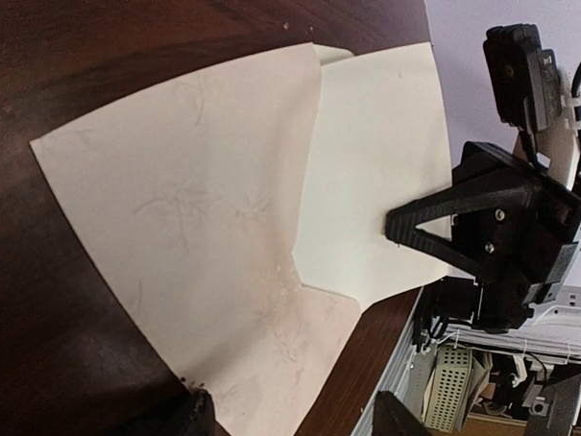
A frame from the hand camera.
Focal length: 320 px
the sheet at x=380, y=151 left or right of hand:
Right.
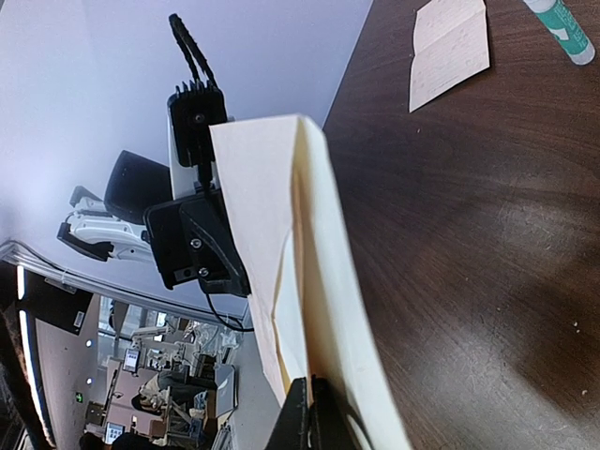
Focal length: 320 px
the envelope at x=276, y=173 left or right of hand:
Left.
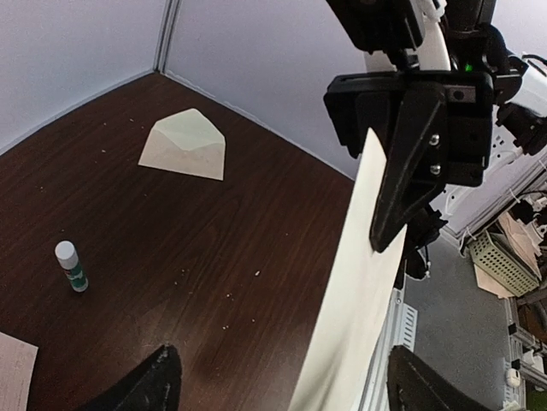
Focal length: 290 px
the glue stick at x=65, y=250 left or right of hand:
Left.
